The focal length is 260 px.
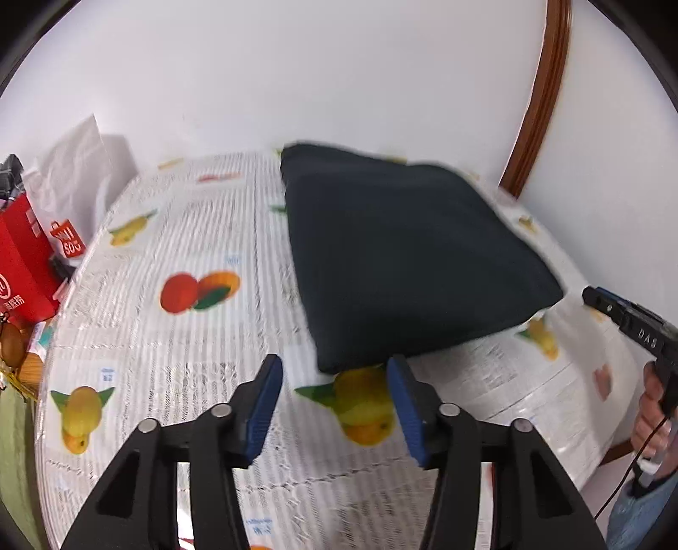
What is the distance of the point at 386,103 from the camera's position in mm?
391

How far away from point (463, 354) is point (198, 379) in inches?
8.48

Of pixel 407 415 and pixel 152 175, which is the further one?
pixel 152 175

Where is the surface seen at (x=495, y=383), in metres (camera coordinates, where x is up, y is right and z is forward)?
(-0.081, 0.141, 0.190)

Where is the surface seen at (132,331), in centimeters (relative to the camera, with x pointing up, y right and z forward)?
(-3.4, -17.5, 17.3)

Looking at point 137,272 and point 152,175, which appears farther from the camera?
point 152,175

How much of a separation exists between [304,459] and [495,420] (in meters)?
0.153

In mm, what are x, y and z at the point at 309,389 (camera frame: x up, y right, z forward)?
(-67, -18, 172)

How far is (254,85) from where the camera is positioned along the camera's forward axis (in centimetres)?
34.7

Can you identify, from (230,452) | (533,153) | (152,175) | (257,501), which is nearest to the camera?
(230,452)

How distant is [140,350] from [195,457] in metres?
0.166

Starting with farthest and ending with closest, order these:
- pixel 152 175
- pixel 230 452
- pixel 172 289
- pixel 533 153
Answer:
pixel 533 153, pixel 152 175, pixel 172 289, pixel 230 452

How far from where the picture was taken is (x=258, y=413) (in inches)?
3.08

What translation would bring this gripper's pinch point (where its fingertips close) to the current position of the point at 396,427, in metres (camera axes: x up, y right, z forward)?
(-0.058, 0.042, 0.029)

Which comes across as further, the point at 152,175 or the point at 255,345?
the point at 152,175

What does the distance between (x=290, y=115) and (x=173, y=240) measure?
32.3 cm

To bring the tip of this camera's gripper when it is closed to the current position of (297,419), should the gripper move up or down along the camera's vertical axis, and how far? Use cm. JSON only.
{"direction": "down", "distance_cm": 4.9}

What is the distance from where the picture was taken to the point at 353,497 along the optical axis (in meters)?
0.125

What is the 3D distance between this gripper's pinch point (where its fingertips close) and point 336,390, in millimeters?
55

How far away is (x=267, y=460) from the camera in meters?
0.135

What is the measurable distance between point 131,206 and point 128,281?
18.3cm

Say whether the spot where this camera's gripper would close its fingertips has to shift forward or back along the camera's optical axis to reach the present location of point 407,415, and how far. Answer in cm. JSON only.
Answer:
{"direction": "back", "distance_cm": 5.0}

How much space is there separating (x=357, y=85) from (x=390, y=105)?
7.3 centimetres

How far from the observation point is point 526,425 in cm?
5.9

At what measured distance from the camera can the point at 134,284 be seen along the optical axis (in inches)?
8.12

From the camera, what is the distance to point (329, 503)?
0.121m

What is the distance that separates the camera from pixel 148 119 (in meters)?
0.341
